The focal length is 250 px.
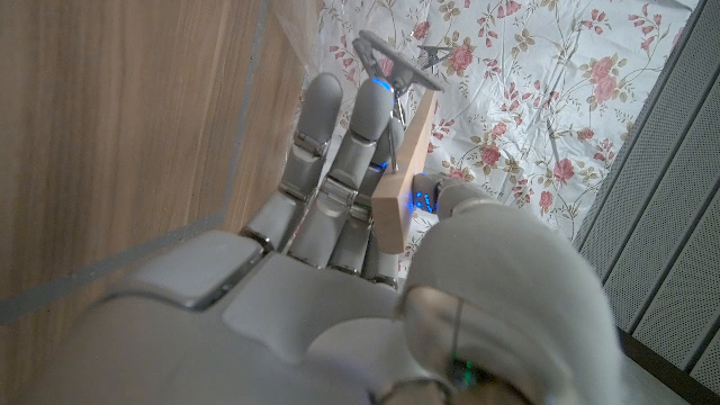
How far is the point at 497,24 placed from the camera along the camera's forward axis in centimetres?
62.4

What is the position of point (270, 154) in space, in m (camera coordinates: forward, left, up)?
(0.551, 0.207, 0.115)

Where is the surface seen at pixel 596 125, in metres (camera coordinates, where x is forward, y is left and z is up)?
(0.674, -0.625, 0.214)

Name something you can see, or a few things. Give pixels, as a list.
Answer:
- stick (407, 169)

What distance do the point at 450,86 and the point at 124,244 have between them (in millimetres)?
692

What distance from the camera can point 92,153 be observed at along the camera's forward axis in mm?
192

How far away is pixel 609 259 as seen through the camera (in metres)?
1.298

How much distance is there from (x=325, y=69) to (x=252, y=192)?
1.156 ft

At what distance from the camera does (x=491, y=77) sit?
64.1 cm

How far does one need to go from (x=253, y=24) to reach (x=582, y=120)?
2.638 ft

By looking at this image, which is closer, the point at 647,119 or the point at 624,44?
the point at 624,44

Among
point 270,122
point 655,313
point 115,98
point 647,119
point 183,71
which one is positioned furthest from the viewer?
point 647,119

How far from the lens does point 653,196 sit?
3.939 ft

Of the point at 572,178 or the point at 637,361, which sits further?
the point at 637,361

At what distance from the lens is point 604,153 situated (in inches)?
27.35

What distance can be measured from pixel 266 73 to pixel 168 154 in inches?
8.96

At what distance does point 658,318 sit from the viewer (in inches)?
41.12

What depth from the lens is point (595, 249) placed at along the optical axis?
4.531 ft
